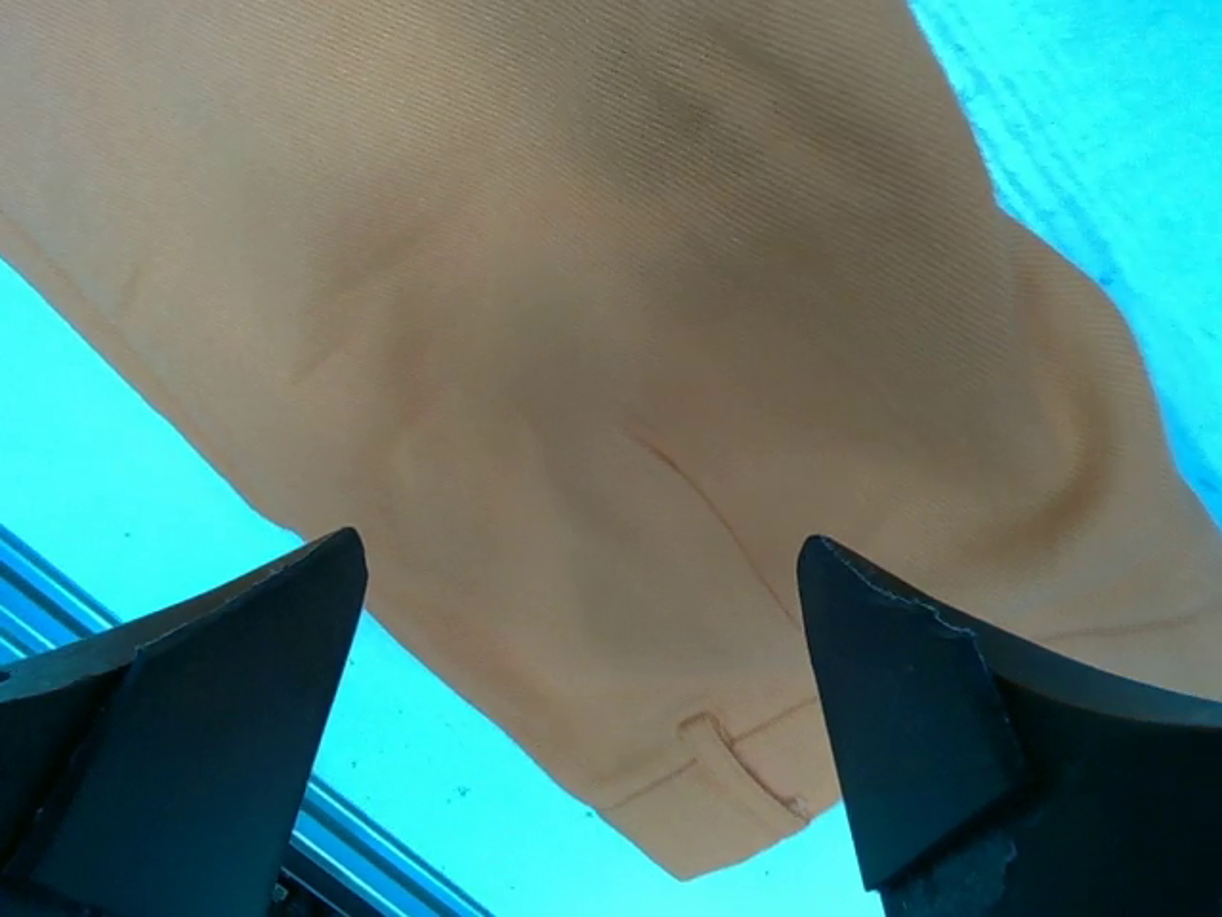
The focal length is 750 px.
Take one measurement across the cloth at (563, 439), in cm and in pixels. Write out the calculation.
Real size ≈ 28.0 cm
Edges: (189, 439), (1165, 439)
Size in pixels = 1165 − 189 = 976 px
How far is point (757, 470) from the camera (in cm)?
20.7
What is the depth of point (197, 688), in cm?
9.0
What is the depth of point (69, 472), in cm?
26.2
